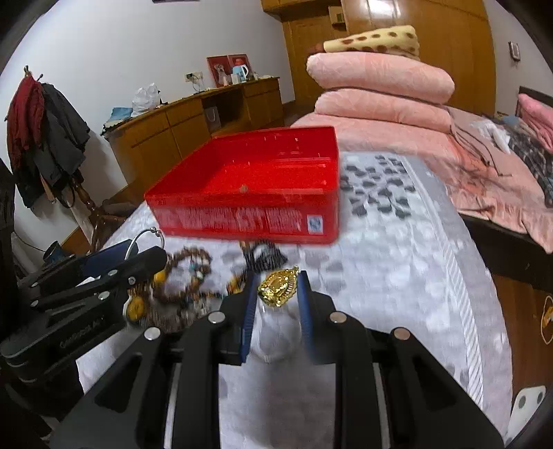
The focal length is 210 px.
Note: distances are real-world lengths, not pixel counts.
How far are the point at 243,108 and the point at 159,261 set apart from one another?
2361 millimetres

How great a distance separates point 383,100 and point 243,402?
969 mm

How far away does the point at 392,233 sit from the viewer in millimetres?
218

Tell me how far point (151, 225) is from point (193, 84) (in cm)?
230.4

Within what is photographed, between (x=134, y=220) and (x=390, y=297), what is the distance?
16.13 inches

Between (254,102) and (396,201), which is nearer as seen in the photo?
(396,201)

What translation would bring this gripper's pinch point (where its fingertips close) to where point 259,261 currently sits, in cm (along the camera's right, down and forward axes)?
(-1.9, -0.1, 8.5)

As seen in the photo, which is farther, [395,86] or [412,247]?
[395,86]

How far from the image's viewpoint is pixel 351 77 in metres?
0.68

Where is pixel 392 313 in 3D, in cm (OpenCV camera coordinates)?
(9.7, 7.3, 15.0)

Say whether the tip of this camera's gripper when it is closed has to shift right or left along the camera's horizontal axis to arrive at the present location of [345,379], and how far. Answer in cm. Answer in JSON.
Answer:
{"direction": "right", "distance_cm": 1.8}

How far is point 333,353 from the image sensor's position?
0.06 meters

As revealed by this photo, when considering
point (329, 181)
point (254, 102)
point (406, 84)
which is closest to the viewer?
point (329, 181)

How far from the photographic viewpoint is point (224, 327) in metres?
0.07

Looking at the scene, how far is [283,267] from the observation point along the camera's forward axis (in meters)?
0.21

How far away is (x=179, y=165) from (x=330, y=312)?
327 millimetres

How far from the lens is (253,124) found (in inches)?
87.09

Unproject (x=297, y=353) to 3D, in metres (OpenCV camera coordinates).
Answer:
(0.015, 0.098, 0.142)

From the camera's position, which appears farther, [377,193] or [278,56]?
[278,56]

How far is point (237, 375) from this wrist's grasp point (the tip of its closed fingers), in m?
0.09

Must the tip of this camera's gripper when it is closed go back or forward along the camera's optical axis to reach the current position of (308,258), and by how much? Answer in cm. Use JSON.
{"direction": "forward", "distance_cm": 8.6}

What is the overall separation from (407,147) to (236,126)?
180.6cm

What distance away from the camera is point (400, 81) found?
1.901 ft

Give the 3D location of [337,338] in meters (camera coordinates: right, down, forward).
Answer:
(0.022, 0.040, 0.066)

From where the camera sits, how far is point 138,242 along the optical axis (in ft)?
0.92

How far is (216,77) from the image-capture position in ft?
6.70

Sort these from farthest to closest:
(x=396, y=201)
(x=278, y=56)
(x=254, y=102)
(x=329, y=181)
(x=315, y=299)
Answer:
(x=278, y=56) → (x=254, y=102) → (x=329, y=181) → (x=396, y=201) → (x=315, y=299)
